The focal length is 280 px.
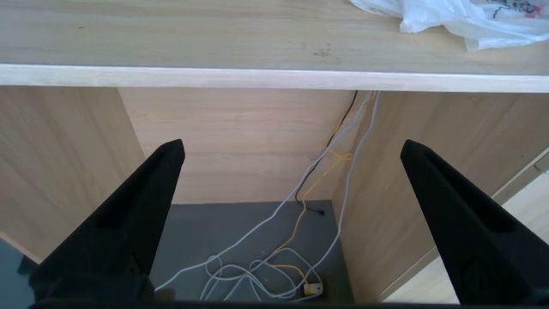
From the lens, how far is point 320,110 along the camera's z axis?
35.02 inches

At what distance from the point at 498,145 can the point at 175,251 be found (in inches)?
40.70

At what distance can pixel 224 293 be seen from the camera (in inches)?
39.87

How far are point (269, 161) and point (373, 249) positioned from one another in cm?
45.9

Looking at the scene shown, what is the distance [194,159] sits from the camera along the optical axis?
1.022m

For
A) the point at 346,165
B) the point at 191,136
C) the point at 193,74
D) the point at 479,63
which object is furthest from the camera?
the point at 346,165

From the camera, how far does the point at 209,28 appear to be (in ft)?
0.942

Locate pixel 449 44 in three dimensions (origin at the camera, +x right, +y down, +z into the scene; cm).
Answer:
(18.8, -12.3, 29.5)

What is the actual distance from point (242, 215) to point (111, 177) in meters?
0.555

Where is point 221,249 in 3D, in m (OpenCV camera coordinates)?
(-0.195, 0.343, 1.096)

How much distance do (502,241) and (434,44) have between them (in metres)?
0.281

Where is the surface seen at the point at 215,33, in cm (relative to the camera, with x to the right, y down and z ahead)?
(-5.6, -12.7, 28.0)

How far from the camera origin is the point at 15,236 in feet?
1.506

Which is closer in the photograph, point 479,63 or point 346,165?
point 479,63

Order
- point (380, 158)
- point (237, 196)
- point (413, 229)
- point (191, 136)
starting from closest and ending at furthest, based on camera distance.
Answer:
1. point (413, 229)
2. point (380, 158)
3. point (191, 136)
4. point (237, 196)

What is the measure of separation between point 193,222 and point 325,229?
54.2 cm

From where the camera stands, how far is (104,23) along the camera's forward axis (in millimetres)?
285

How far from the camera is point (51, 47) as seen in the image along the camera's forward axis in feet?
0.820

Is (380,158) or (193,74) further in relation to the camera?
(380,158)

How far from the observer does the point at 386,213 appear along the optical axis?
0.793m

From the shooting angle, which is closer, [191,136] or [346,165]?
[191,136]

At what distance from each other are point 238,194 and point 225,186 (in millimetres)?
75

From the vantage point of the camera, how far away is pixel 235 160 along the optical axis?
3.420 feet
